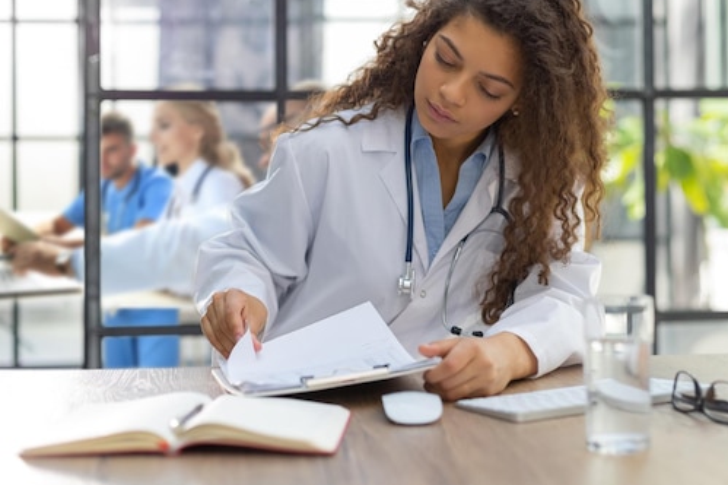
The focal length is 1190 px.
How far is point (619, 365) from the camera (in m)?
1.335
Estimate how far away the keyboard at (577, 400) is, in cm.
155.1
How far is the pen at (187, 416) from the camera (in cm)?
136.1
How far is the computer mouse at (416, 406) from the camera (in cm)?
150.8
